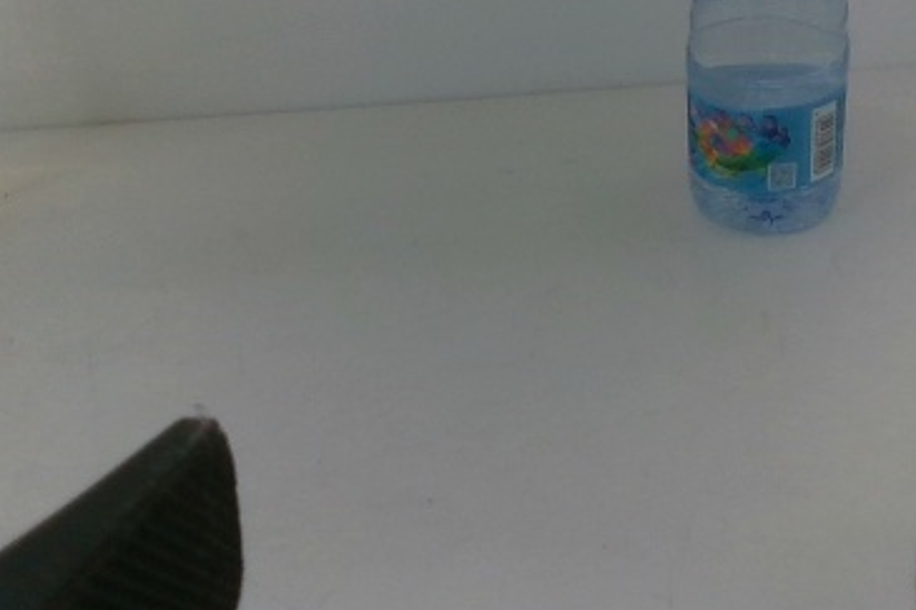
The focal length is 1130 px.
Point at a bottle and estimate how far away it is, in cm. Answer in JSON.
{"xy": [769, 48], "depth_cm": 45.0}
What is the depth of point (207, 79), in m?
0.647
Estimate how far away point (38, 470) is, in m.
0.392
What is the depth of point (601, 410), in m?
0.392
